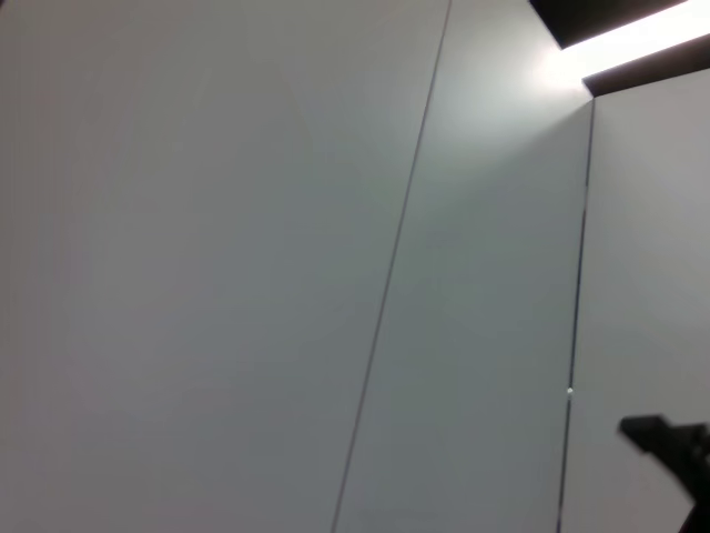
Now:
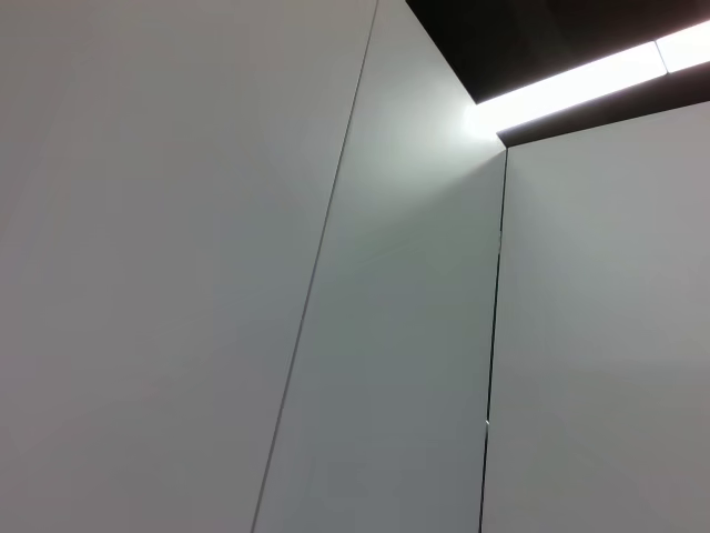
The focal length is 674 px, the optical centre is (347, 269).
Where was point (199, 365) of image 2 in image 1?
[288, 323]
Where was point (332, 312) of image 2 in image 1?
[415, 271]
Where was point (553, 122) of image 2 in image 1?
[636, 70]
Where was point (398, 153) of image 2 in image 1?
[481, 107]
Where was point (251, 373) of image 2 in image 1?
[338, 331]
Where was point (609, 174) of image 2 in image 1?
[706, 124]
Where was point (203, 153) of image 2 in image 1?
[288, 112]
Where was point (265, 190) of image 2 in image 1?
[349, 148]
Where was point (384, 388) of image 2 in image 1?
[467, 347]
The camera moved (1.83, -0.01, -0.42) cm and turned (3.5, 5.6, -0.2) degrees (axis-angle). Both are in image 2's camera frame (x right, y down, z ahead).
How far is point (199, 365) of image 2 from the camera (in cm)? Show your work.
Match in image 1: (288, 323)
Lens distortion: small
Without the rotation = (288, 323) rotated by (-3.5, -5.6, 0.2) degrees = (220, 365)
Shift in x = 220 − 199 = 21 px
Pixels from centre = 220 − 347 = -127 px
Depth = (focal length × move right − pixels from centre × move ahead) ÷ shift = (674 × 1.83 − (-127) × (-0.42)) ÷ 21 = (1233.42 − 53.34) ÷ 21 = 1180.08 ÷ 21 = 56.2 cm
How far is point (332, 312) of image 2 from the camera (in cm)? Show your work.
Match in image 1: (415, 271)
Lens distortion: small
Without the rotation = (415, 271) rotated by (-3.5, -5.6, 0.2) degrees = (349, 312)
Shift in x = 349 − 332 = 17 px
Pixels from centre = 349 − 347 = 2 px
Depth = (focal length × move right − pixels from centre × move ahead) ÷ shift = (674 × 1.83 − 2 × (-0.42)) ÷ 17 = (1233.42 − (-0.84)) ÷ 17 = 1234.26 ÷ 17 = 72.6 cm
